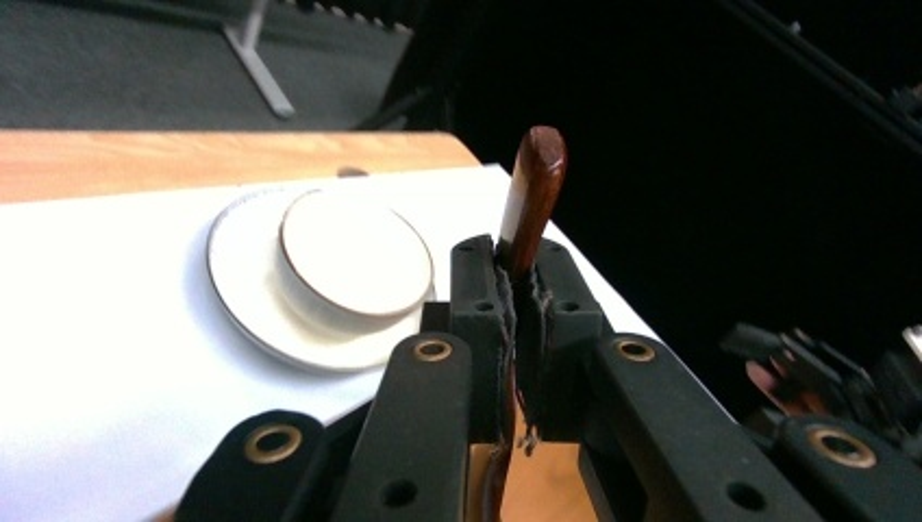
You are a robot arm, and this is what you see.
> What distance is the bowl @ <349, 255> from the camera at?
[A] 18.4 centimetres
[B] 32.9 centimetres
[B] 32.9 centimetres
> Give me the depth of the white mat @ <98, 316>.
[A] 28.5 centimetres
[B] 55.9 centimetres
[A] 28.5 centimetres
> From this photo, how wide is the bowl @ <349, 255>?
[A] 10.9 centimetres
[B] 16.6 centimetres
[A] 10.9 centimetres
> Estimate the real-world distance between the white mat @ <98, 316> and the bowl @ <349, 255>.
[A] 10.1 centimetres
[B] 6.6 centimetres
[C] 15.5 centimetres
[C] 15.5 centimetres
